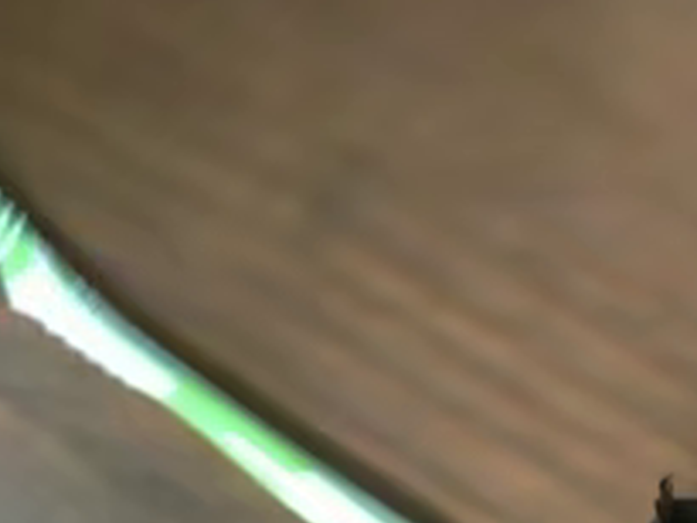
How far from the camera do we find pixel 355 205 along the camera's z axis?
9.28 inches

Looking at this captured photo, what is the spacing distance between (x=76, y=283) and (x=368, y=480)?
2.99 inches

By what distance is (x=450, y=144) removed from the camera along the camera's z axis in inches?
9.53

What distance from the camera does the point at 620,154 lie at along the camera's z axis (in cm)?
25.7

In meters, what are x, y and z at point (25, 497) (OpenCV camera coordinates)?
(-0.064, 0.047, 0.216)

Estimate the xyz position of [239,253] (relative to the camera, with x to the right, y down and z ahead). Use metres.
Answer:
(-0.023, -0.002, 0.227)

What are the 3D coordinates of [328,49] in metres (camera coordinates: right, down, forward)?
(-0.005, -0.044, 0.230)

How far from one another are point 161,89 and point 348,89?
1.56 inches

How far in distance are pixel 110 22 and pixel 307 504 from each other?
10.6 centimetres

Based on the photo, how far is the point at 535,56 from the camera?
0.247m

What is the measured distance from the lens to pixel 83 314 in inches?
8.38

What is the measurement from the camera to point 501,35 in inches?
9.60

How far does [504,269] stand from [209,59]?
0.079 meters

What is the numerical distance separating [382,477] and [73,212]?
0.285 ft

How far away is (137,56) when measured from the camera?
21.6 cm

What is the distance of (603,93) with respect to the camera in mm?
254

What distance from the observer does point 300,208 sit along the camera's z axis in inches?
9.11
